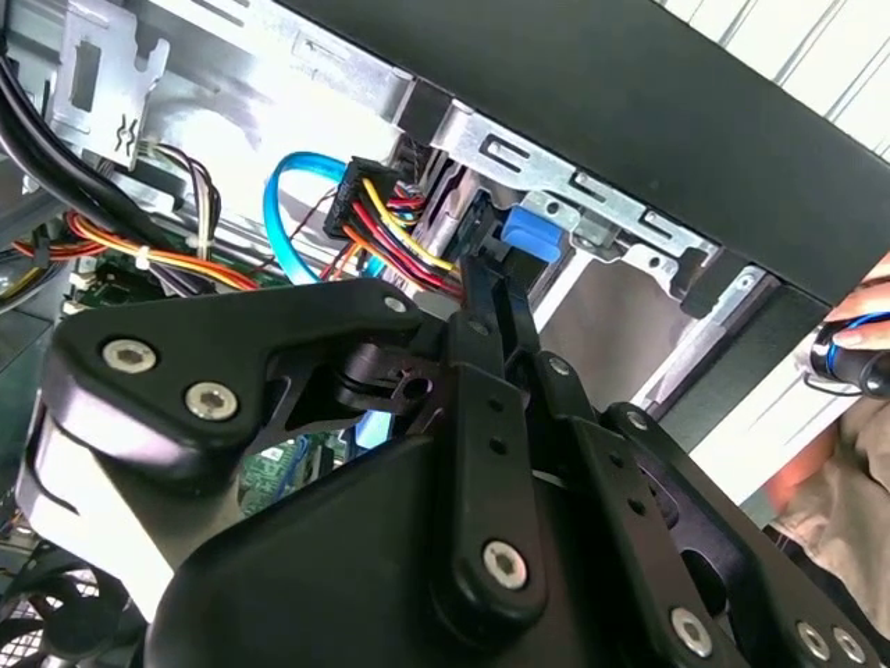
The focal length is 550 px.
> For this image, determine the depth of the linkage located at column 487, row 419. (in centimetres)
About 8.9 cm
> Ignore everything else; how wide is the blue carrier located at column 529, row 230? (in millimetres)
About 10 mm
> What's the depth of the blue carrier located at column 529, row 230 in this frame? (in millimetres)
About 150 mm
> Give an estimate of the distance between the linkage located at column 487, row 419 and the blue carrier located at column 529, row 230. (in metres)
About 0.076 m
